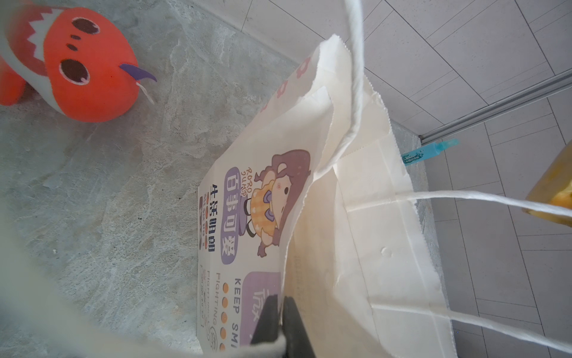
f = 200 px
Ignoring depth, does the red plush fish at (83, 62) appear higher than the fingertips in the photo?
yes

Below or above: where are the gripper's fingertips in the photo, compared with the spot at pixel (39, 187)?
below

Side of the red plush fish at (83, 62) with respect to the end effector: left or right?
left

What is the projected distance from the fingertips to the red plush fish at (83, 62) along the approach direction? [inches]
7.6 inches

